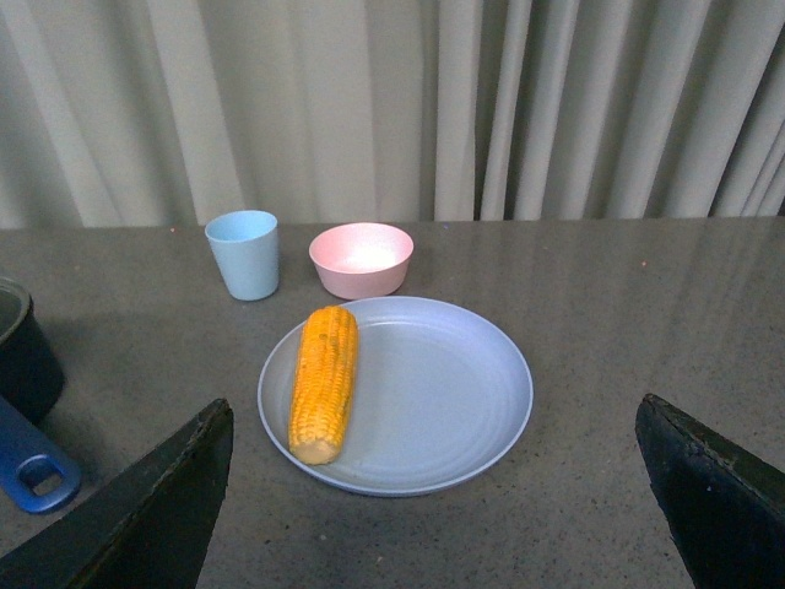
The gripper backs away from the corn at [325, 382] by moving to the right.
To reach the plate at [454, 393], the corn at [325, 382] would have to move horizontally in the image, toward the right.
